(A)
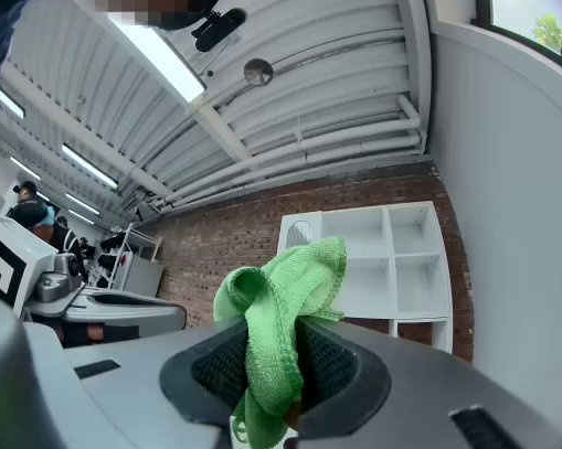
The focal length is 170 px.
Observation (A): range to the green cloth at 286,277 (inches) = 4.1
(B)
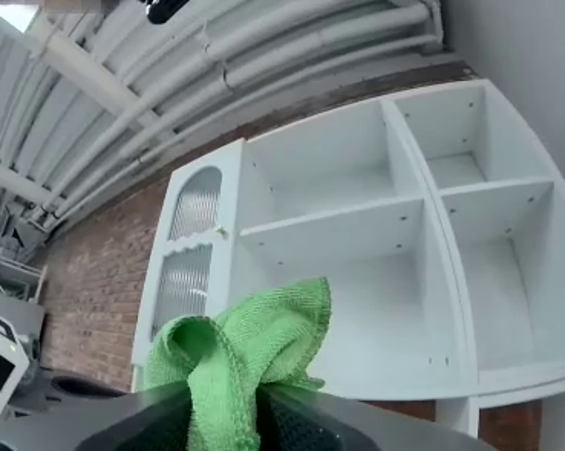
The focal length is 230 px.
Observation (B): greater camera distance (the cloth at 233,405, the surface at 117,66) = surface at 117,66
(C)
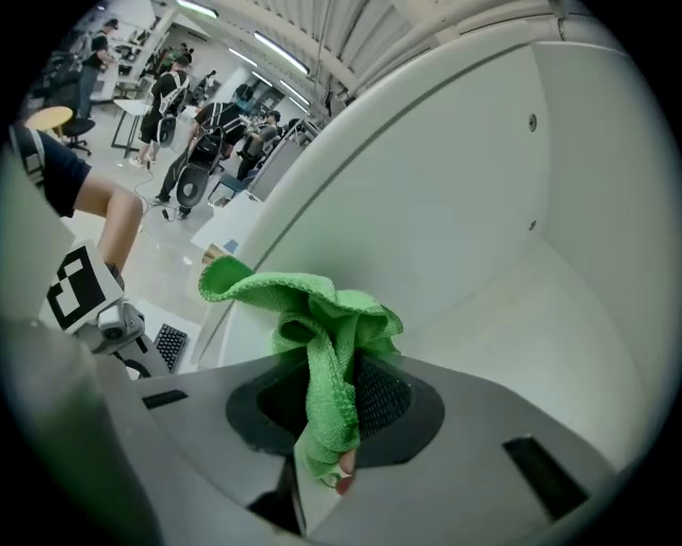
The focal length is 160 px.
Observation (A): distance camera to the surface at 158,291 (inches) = 84.3
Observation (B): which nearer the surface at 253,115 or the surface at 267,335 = surface at 267,335
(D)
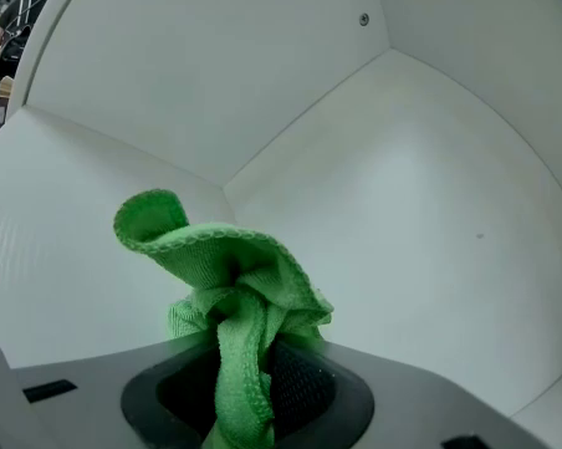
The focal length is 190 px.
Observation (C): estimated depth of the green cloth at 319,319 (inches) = 3.7
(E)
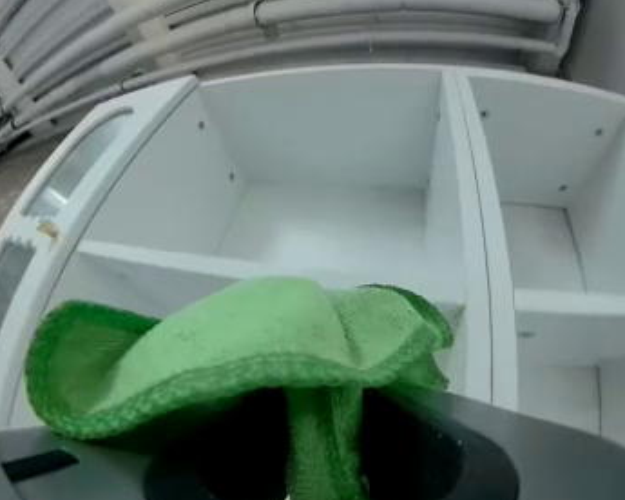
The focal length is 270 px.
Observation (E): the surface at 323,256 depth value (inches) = 18.4
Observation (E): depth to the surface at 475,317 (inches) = 5.6
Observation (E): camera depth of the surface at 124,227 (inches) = 12.9
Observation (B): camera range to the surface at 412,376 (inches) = 17.4
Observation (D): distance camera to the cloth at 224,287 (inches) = 3.4
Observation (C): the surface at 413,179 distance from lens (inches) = 3.3
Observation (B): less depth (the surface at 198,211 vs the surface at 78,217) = surface at 198,211
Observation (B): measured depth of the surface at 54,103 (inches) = 50.1
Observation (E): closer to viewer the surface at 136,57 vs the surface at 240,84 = surface at 240,84
